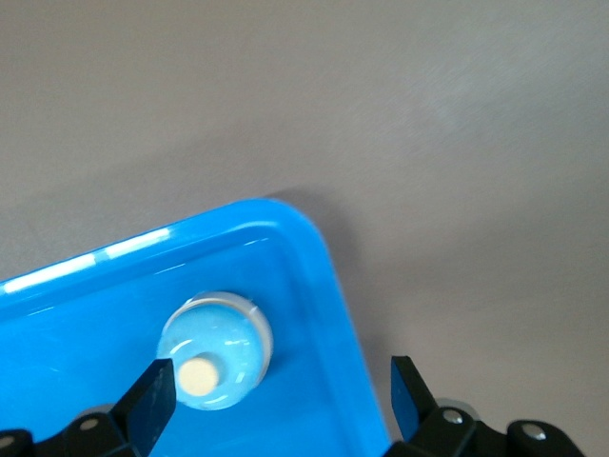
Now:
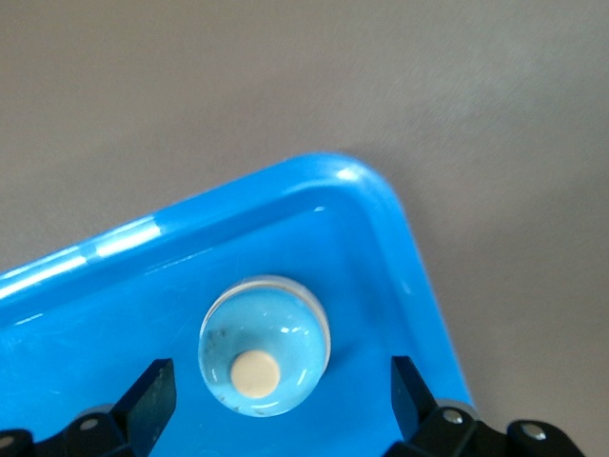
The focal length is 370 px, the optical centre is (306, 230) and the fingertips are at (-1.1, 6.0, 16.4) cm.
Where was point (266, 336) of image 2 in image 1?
[211, 346]
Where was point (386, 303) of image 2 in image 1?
[316, 319]
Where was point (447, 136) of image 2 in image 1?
[379, 181]
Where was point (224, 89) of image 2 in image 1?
[190, 133]
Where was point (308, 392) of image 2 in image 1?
[246, 392]
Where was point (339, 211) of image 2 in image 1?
[276, 245]
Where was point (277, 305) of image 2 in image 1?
[224, 320]
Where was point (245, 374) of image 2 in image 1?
[189, 377]
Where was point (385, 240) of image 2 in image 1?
[310, 272]
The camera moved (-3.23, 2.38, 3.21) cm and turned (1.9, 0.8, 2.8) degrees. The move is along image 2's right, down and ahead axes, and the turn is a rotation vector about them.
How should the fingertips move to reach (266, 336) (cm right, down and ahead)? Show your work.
Same point in image 1: (211, 346)
Lens distortion: small
Without the rotation = (211, 346) rotated by (-1.9, -0.8, -2.8) degrees = (211, 365)
Shift in x = 211 - 266 = -55 px
Pixels from centre = 211 - 306 = -95 px
Depth = (focal length × move right - pixels from centre × move ahead) / shift = (370 × (-3.23) - (-95) × 3.21) / (-55) = (-1195.1 - (-304.95)) / (-55) = -890.15 / (-55) = 16.2 cm
Right of the camera = (x - centre x) × depth / focal length = (266 - 306) × 16.2 / 370 = -1.8 cm
Down from the camera = (y - centre y) × depth / focal length = (336 - 230) × 16.2 / 370 = 4.6 cm
From the fingertips = (right, down, depth) - fingertips = (-1.8, 4.6, 16.2) - (-1.1, 6.0, 16.4) = (-0.7, -1.4, -0.2) cm
Would closing now pinch that exact spot? maybe
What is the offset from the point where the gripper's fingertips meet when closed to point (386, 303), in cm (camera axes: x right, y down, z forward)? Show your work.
Same point in image 1: (316, 319)
Lens distortion: small
Without the rotation = (316, 319) rotated by (-1.9, -0.8, -2.8) degrees = (316, 332)
Shift in x = 316 - 386 = -70 px
Pixels from centre = 316 - 306 = 10 px
Depth = (focal length × move right - pixels from centre × move ahead) / shift = (370 × (-3.23) - 10 × 3.21) / (-70) = (-1195.1 - 32.1) / (-70) = -1227.2 / (-70) = 17.5 cm
Right of the camera = (x - centre x) × depth / focal length = (386 - 306) × 17.5 / 370 = 3.8 cm
Down from the camera = (y - centre y) × depth / focal length = (303 - 230) × 17.5 / 370 = 3.5 cm
From the fingertips = (right, down, depth) - fingertips = (3.8, 3.5, 17.5) - (-1.1, 6.0, 16.4) = (4.9, -2.5, 1.1) cm
Would closing now pinch that exact spot? no
